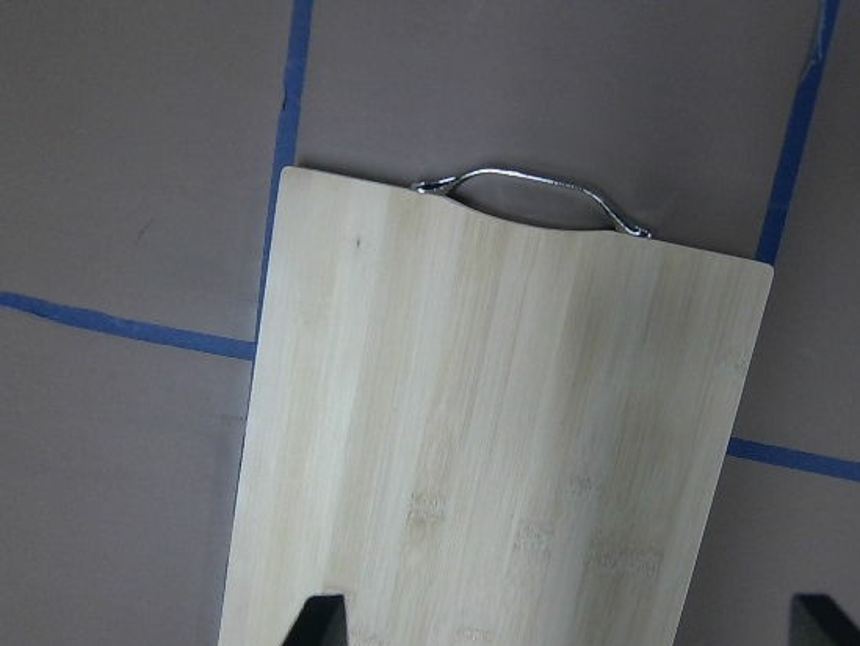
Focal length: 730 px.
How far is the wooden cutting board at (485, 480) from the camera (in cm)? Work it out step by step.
True size ~ 24.1 cm
Edges: (246, 431), (704, 526)
Apparent size = sqrt((704 - 246)**2 + (526 - 431)**2) = 468 px
Distance = focal length * true size / apparent size = 730 * 24.1 / 468 = 37.6 cm
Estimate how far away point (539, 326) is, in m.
0.355
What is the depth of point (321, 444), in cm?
37.5
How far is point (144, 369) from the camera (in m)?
0.389
